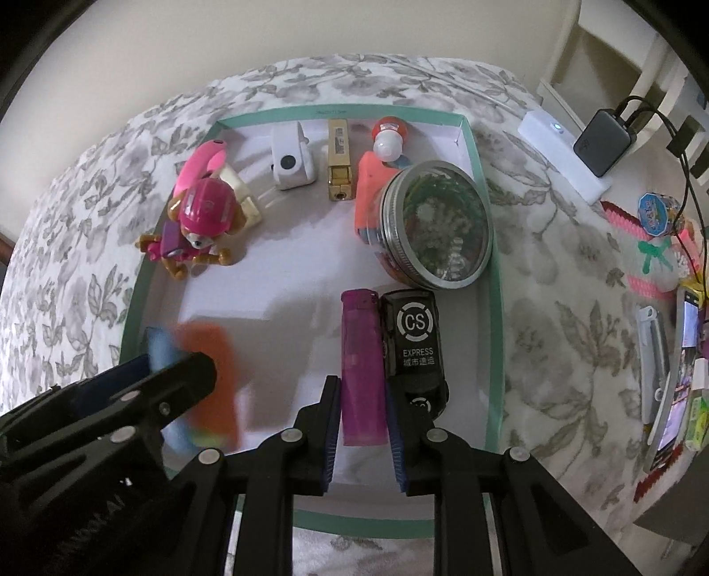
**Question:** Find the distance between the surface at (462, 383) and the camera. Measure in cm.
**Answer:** 14.8cm

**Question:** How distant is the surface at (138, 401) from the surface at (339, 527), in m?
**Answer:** 0.110m

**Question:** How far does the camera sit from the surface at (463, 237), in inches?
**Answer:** 5.3in

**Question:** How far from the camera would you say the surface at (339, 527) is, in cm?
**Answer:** 10.6cm

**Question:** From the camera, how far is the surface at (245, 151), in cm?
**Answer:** 20.6cm

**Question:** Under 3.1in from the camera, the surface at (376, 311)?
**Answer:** Nope

